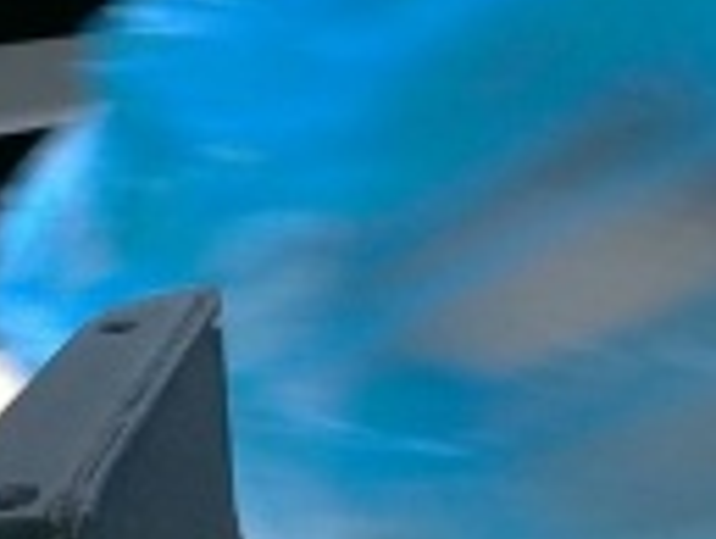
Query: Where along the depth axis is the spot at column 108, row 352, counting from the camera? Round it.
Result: I'd estimate 9 cm.
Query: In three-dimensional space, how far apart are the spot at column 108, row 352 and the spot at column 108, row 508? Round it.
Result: It's about 2 cm.
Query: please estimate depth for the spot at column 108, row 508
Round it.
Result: Close to 8 cm.
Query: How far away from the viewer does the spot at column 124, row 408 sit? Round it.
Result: Maybe 8 cm.
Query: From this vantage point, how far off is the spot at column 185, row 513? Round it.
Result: Looks like 9 cm.
